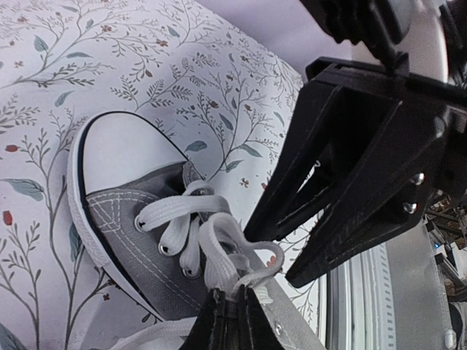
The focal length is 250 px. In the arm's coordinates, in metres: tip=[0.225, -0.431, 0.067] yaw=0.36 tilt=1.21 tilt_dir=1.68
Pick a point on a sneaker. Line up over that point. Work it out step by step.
Sneaker: at (141, 202)
Going straight down, the gripper lands at: (232, 297)
Offset right in the image ≈ -0.042 m
Offset up in the image ≈ 0.040 m
Image right, in the arm's axes = (cos(yaw), sin(yaw)) = (cos(0.36), sin(0.36)) = (0.936, 0.352)
Image up, in the arm's axes = (-sin(yaw), cos(yaw)) = (-0.352, 0.936)
Move = offset right × image right + offset up × image up = -0.042 × (0.936, 0.352) + 0.040 × (-0.352, 0.936) = (-0.053, 0.023) m
Target = tip + move = (0.225, -0.431) + (-0.053, 0.023) = (0.172, -0.408) m
Length of the move = √((-0.053)² + 0.023²) = 0.058 m
Lined up already (within 0.02 m)? 0.058 ≥ 0.02, so no
